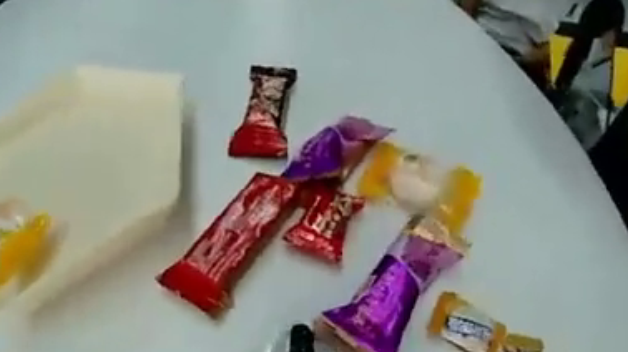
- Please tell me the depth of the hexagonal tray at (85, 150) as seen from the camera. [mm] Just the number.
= 226
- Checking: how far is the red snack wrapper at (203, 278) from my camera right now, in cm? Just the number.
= 16.0
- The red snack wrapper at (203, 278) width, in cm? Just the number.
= 2.8
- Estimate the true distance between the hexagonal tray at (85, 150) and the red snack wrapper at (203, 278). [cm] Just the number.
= 14.5
